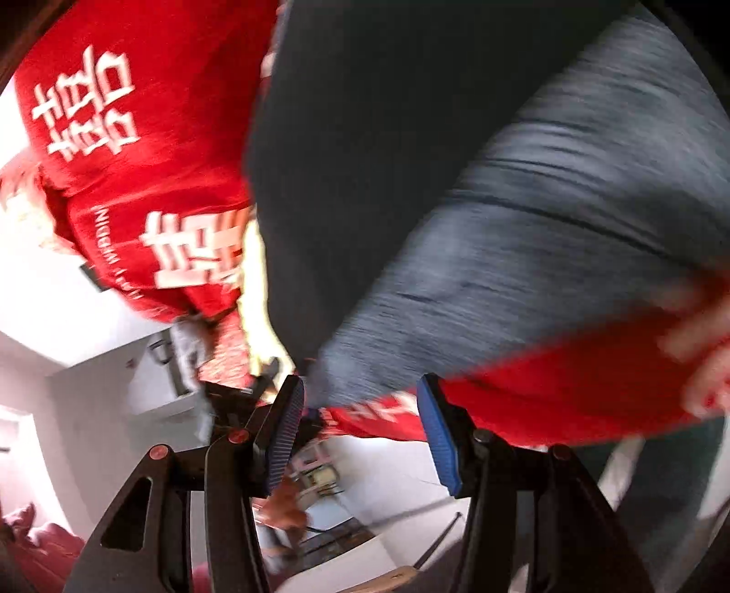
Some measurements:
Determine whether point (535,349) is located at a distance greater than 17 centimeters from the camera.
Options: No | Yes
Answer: No
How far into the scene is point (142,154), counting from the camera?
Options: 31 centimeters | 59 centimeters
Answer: 31 centimeters
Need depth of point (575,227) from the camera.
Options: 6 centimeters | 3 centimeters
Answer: 6 centimeters
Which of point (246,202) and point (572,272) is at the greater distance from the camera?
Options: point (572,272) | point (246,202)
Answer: point (246,202)
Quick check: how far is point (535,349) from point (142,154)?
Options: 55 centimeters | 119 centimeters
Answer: 55 centimeters
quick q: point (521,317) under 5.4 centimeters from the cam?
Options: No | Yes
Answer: No
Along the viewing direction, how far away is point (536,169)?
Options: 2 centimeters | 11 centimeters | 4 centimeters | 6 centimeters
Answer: 6 centimeters
